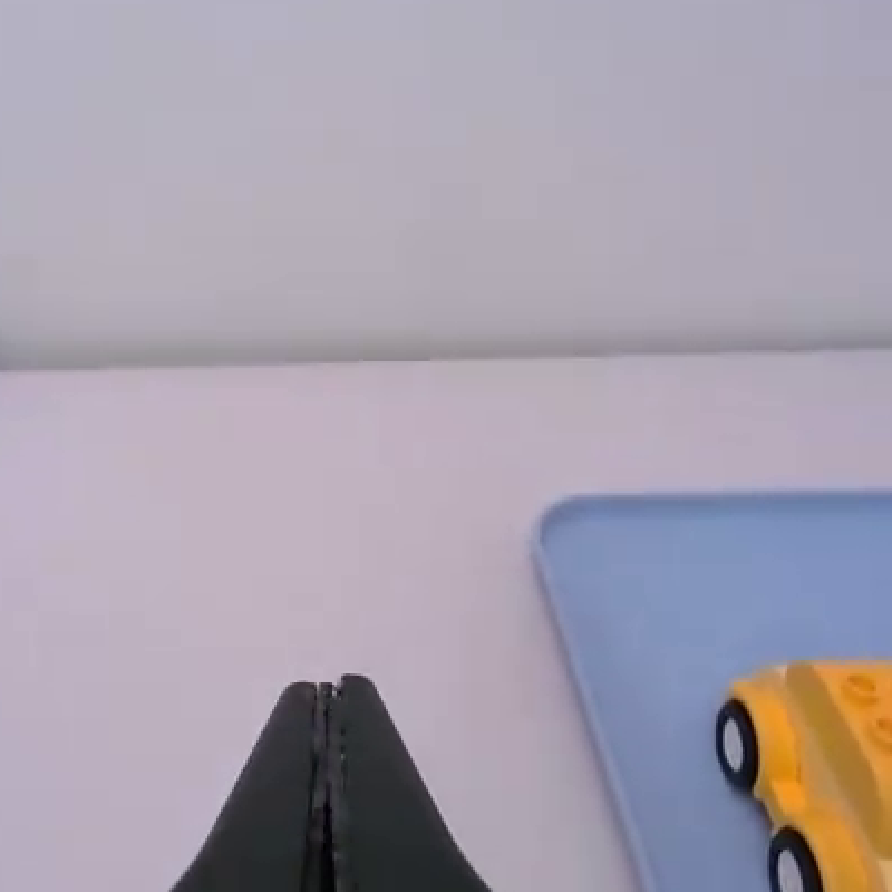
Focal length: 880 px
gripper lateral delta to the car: Right 5.9 inches.
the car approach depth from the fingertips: 3.9 inches.
